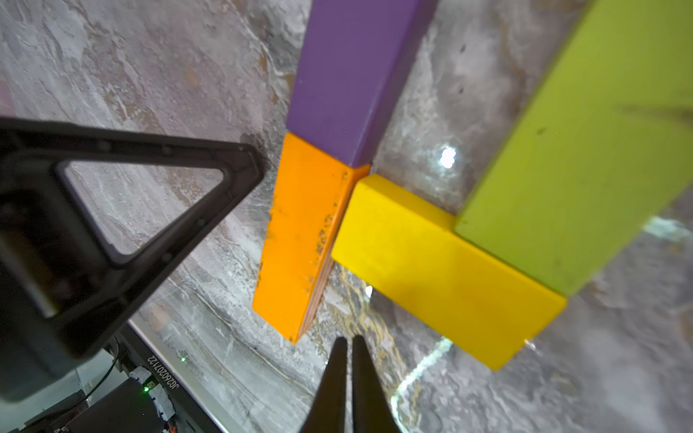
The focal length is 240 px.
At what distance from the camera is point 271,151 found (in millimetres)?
106

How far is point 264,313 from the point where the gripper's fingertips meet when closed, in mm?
47

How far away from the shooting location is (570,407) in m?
0.08

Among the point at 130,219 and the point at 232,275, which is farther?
the point at 130,219

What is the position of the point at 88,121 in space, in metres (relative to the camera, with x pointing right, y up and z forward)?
(-0.189, 0.062, 0.177)

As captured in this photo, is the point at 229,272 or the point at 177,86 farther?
the point at 229,272

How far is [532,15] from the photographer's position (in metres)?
0.06

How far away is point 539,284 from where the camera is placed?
59 mm

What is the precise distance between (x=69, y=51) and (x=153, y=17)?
0.338 feet

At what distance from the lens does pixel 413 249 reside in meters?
0.07

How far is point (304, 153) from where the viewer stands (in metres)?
0.08

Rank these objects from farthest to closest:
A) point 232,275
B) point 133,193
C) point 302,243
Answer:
point 133,193, point 232,275, point 302,243

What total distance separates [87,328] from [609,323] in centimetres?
14.5

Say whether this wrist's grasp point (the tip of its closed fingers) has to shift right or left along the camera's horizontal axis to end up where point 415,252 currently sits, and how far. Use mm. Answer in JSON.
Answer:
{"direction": "right", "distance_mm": 20}

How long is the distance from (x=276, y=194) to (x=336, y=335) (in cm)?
7.3

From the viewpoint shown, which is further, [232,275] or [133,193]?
[133,193]

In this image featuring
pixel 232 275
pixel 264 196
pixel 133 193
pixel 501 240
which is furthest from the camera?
pixel 133 193

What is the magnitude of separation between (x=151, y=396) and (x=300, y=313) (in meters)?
0.26

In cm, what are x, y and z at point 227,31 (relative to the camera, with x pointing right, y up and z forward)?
(-4.9, 6.9, 9.9)

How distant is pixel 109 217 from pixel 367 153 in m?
0.25

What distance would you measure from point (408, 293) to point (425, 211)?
2.5cm

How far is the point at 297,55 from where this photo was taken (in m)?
0.09

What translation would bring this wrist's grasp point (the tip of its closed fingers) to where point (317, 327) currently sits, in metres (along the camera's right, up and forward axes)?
(-0.016, -0.005, 0.031)

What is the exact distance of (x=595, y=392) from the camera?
0.243 ft

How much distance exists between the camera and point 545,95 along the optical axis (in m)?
0.05

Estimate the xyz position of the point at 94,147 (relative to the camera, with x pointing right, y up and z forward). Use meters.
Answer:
(-0.072, 0.017, 0.069)

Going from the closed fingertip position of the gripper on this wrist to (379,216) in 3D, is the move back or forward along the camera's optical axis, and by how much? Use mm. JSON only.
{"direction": "back", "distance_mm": 20}
